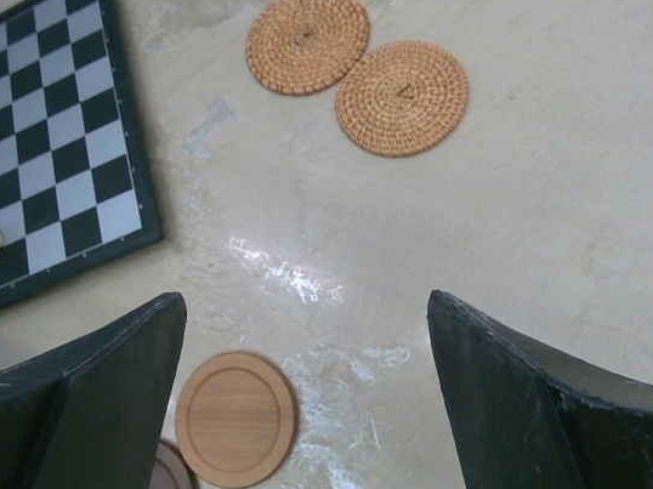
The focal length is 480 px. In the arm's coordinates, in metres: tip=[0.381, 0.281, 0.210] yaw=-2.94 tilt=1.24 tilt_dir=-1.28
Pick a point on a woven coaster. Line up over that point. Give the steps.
Woven coaster: pixel (402, 98)
Spot straight below the gripper: (383, 366)
Offset right in the picture ~ 0.028 m
Offset up in the picture ~ 0.195 m
Picture right, in the arm's axes = (cos(yaw), sin(yaw)) = (cos(-2.94), sin(-2.94)) = (-0.980, -0.200)
Picture up, in the arm's axes = (-sin(yaw), cos(yaw)) = (0.200, -0.980)
Move = offset right * picture right + offset up * picture up = 0.028 * (-0.980, -0.200) + 0.195 * (0.200, -0.980) = (0.012, -0.197) m
Target = tip + move = (0.381, 0.281) + (0.012, -0.197) = (0.393, 0.084) m
Length of the move = sqrt(0.012**2 + (-0.197)**2) = 0.197 m
Already lined up (within 0.02 m)? 0.197 >= 0.02, so no
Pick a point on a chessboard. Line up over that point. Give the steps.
Chessboard: pixel (27, 149)
Spot straight below the gripper: (383, 366)
Offset right in the picture ~ -0.304 m
Offset up in the picture ~ 0.195 m
Picture right, in the arm's axes = (cos(yaw), sin(yaw)) = (cos(-2.94), sin(-2.94)) = (-0.980, -0.200)
Picture up, in the arm's axes = (-sin(yaw), cos(yaw)) = (0.200, -0.980)
Move = offset right * picture right + offset up * picture up = -0.304 * (-0.980, -0.200) + 0.195 * (0.200, -0.980) = (0.337, -0.130) m
Target = tip + move = (0.381, 0.281) + (0.337, -0.130) = (0.718, 0.151) m
Length of the move = sqrt(0.337**2 + (-0.130)**2) = 0.361 m
Already lined up (within 0.02 m)? 0.361 >= 0.02, so no
